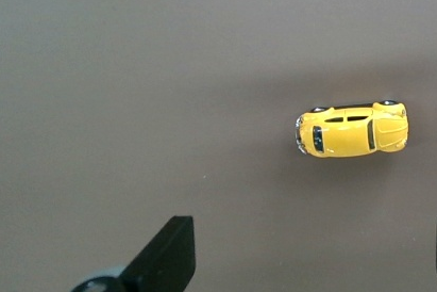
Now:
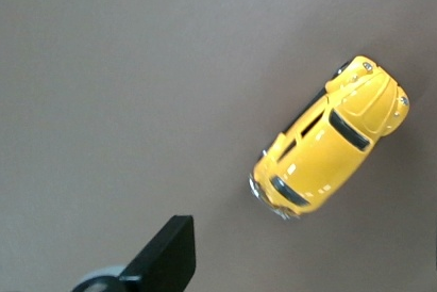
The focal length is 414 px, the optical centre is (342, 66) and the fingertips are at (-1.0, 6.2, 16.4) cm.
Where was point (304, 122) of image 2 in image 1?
[352, 113]
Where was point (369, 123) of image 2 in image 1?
[382, 139]
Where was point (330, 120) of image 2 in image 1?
[367, 124]
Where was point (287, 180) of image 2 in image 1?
[323, 133]
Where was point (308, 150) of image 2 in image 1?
[346, 129]
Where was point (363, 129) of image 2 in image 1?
[377, 140]
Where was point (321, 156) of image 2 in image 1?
[347, 136]
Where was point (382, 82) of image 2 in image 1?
[403, 125]
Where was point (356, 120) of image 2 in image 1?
[378, 134]
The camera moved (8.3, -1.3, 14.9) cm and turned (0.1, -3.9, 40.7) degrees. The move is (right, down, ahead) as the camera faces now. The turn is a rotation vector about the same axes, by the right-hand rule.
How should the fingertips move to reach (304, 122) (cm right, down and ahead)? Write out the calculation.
Match in image 1: (352, 113)
Lens distortion: small
Corrected for the turn = (352, 113) rotated by (-0.1, 3.9, -40.7) degrees = (407, 86)
Disparity in x = 407 - 304 = 103 px
Pixels from centre = 407 - 342 = 65 px
Depth = (focal length * move right - pixels from centre * move ahead) / disparity = (414 * 8.3 - 65 * 14.9) / 103 = (3436.2 - 968.5) / 103 = 2467.7 / 103 = 24.0 cm
Right of the camera = (x - centre x) * depth / focal length = (304 - 342) * 24.0 / 414 = -2.2 cm
Down from the camera = (y - centre y) * depth / focal length = (122 - 66) * 24.0 / 414 = 3.2 cm
From the fingertips = (right, down, depth) - fingertips = (-2.2, 3.2, 24.0) - (-1.0, 6.2, 16.4) = (-1.2, -3.0, 7.6) cm
If I closed now, would that point be between the fingertips? no
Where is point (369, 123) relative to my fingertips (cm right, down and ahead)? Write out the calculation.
Match in image 1: (382, 139)
Lens distortion: small
Corrected for the turn = (382, 139) rotated by (-0.1, 3.9, -40.7) degrees = (447, 87)
Disparity in x = 447 - 369 = 78 px
Pixels from centre = 447 - 342 = 105 px
Depth = (focal length * move right - pixels from centre * move ahead) / disparity = (414 * 8.3 - 105 * 14.9) / 78 = (3436.2 - 1564.5) / 78 = 1871.7 / 78 = 24.0 cm
Right of the camera = (x - centre x) * depth / focal length = (369 - 342) * 24.0 / 414 = 1.6 cm
Down from the camera = (y - centre y) * depth / focal length = (123 - 66) * 24.0 / 414 = 3.3 cm
From the fingertips = (right, down, depth) - fingertips = (1.6, 3.3, 24.0) - (-1.0, 6.2, 16.4) = (2.6, -2.9, 7.6) cm
If I closed now, would that point be between the fingertips? no
